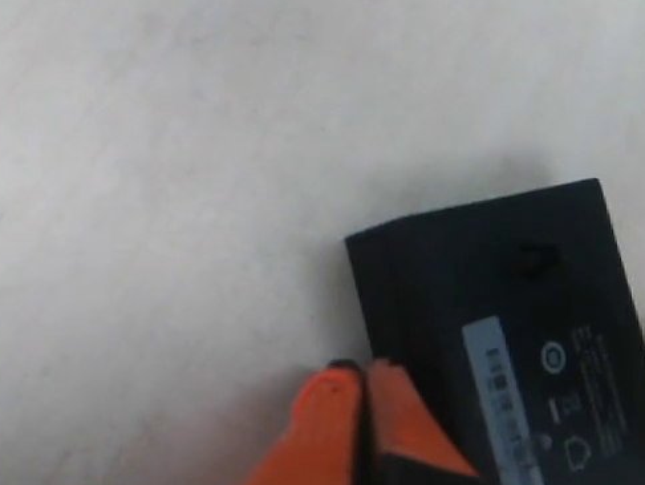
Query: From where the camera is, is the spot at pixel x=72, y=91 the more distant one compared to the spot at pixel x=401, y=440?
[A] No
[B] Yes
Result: B
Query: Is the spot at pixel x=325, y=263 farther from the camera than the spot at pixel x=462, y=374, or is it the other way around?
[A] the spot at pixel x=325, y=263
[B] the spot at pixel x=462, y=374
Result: A
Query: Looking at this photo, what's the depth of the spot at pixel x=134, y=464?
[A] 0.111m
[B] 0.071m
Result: A
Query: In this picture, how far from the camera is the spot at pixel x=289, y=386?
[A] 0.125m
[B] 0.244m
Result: A
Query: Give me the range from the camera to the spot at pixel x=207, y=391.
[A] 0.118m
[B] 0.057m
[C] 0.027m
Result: A
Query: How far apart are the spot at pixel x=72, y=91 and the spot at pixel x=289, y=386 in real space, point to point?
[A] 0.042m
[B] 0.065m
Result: B
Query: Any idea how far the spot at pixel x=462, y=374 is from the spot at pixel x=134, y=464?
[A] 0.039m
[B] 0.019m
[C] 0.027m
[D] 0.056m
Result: D
